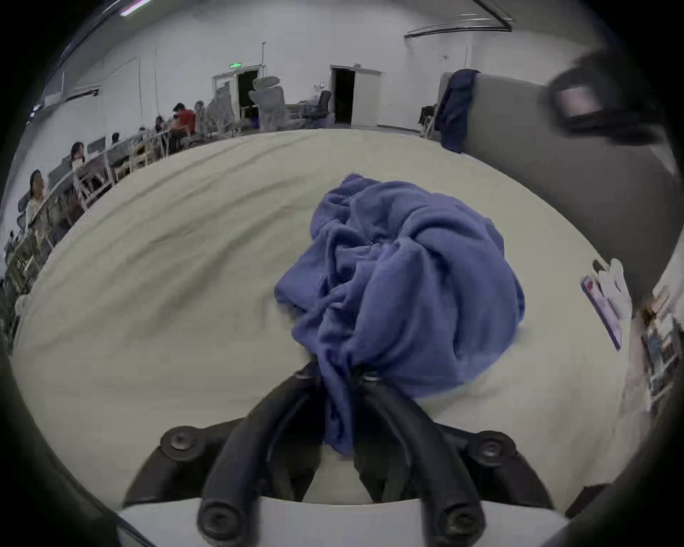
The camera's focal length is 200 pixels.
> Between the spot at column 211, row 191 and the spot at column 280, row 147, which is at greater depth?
the spot at column 280, row 147
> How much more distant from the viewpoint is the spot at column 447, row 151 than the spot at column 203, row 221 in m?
around 0.525 metres
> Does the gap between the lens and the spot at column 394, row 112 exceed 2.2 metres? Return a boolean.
true
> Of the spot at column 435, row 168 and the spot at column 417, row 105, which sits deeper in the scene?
the spot at column 417, row 105
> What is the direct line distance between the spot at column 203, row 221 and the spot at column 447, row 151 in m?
around 1.001 metres
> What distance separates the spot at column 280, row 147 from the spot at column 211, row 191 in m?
around 0.335 metres
